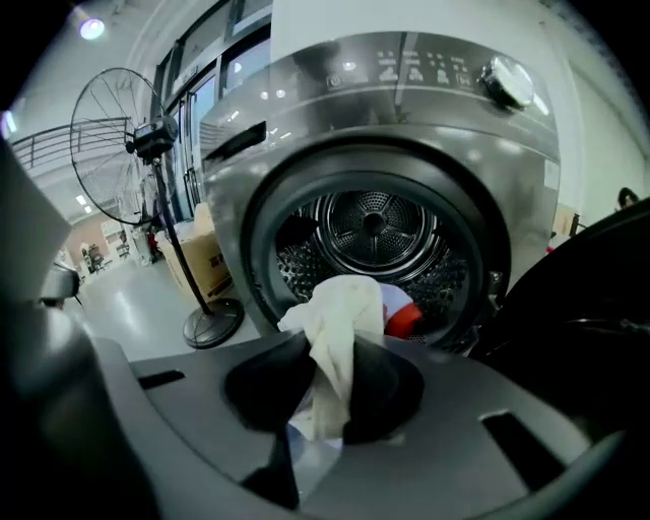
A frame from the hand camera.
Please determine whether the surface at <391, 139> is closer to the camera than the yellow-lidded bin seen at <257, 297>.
Not visible
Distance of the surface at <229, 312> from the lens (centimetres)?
82.1
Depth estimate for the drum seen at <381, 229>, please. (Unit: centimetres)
63.3
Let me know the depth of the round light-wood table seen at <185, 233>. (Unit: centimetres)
Not in view
